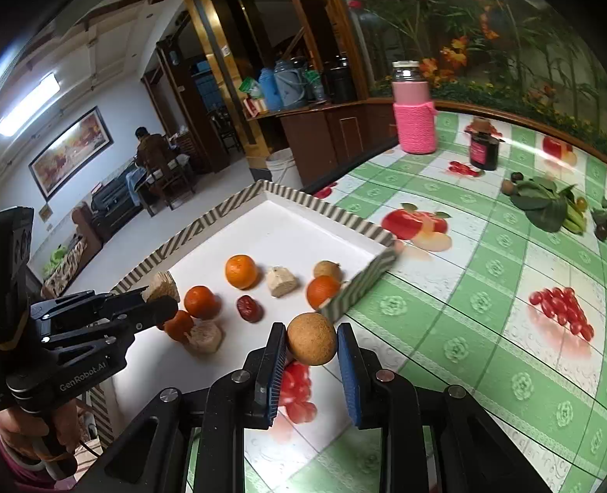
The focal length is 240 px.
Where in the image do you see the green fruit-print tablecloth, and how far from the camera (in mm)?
(480, 344), 138 mm

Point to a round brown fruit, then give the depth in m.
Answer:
(312, 339), 0.108 m

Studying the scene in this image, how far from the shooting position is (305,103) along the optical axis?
138.2 cm

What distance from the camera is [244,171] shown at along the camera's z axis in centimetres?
303.3

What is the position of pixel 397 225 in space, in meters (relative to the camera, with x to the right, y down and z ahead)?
(0.110, -0.026, 0.266)

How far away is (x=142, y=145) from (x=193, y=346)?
3.233 m

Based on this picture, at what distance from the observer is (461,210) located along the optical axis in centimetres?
25.6

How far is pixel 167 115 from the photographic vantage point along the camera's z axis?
3598 mm

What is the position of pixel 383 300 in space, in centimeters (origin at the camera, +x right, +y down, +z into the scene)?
(7.0, 4.7, 19.8)

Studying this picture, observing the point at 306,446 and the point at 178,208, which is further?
the point at 178,208

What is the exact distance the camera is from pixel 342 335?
0.344 ft

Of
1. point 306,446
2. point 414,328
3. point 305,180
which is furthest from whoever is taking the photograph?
point 305,180

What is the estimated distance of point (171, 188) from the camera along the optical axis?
2.947 meters

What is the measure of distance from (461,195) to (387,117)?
1.150 meters

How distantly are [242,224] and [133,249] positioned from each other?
2.905 meters

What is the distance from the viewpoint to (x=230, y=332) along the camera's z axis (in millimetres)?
204

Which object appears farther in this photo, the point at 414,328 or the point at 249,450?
the point at 414,328

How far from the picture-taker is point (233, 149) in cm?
396.5

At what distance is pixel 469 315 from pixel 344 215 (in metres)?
0.156
